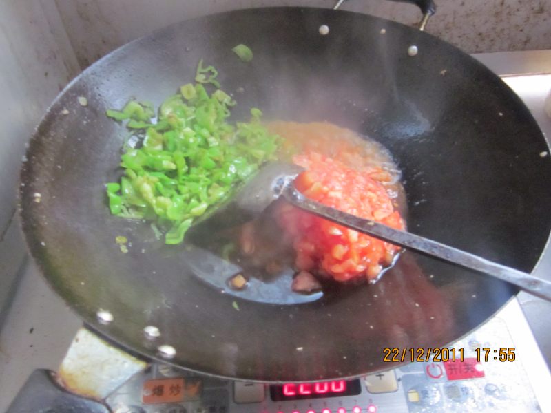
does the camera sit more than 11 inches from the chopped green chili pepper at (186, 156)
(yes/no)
yes
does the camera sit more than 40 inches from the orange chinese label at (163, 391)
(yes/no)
no
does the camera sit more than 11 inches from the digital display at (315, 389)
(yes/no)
yes
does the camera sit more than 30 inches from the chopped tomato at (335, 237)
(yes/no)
no
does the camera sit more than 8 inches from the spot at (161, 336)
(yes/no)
yes
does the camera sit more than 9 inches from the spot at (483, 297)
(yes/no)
yes
